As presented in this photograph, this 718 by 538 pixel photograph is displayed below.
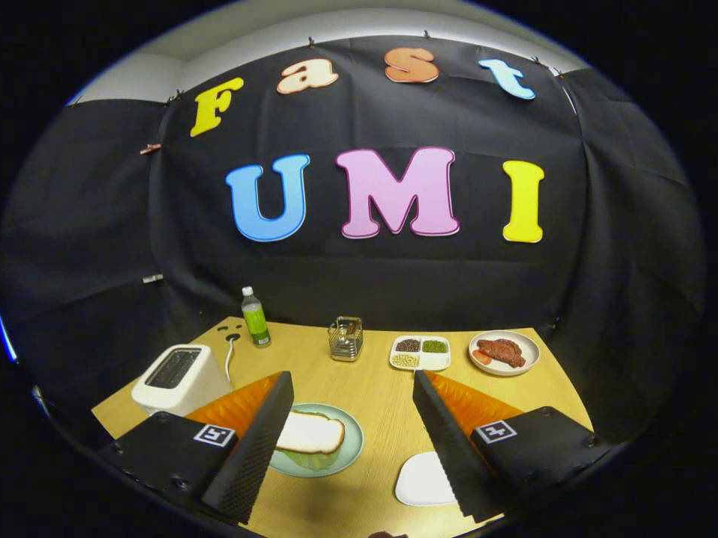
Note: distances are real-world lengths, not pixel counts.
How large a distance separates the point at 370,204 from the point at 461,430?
69.0cm

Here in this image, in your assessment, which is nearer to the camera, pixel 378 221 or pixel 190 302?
pixel 378 221

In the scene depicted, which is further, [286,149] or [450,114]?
[286,149]

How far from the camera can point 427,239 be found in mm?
697

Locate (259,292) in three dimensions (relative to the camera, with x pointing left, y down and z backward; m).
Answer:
(0.372, 0.099, -0.865)

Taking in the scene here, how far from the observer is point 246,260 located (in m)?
0.838

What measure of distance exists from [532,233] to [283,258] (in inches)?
32.71

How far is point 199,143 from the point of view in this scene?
29.24 inches

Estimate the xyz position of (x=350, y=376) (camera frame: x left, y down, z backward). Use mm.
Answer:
(20, 297, -536)

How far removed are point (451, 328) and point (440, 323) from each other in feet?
0.155

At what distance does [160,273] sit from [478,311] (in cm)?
135.7

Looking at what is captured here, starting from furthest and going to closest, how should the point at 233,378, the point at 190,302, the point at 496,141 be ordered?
the point at 190,302 > the point at 496,141 > the point at 233,378

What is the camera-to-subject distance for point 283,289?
83.8cm

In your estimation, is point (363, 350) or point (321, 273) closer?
point (363, 350)

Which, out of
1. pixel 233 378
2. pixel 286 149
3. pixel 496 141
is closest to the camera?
pixel 233 378

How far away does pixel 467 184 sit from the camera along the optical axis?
627 millimetres

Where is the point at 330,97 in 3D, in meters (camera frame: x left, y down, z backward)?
(0.091, -0.653, -0.611)

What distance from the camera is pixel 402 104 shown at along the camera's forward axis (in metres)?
0.584

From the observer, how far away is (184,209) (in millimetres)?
843

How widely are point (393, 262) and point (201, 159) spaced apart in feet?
2.969

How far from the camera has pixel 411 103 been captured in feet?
1.890

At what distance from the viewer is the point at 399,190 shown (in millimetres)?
668

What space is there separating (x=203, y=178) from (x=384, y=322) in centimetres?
95.2
